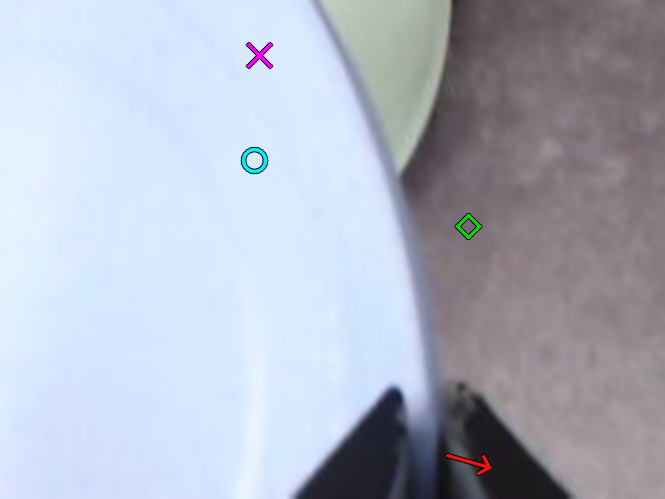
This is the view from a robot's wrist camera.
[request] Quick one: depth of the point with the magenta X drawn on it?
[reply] Maybe 15.7 cm.
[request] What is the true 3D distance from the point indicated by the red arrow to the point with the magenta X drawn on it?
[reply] Around 7.8 cm, point to point.
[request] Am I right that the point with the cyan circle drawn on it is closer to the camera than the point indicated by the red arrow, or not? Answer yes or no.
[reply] no
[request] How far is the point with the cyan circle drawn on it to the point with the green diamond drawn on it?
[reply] 19.0 cm or so.
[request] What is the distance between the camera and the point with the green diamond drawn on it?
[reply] Close to 34.4 cm.
